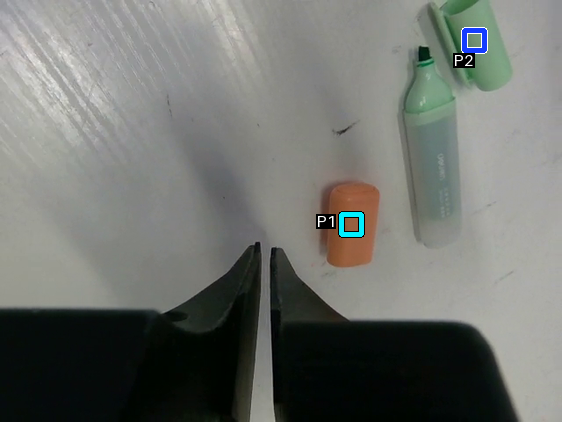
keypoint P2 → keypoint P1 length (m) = 0.09
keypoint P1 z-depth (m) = 0.16
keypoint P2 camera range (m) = 0.14
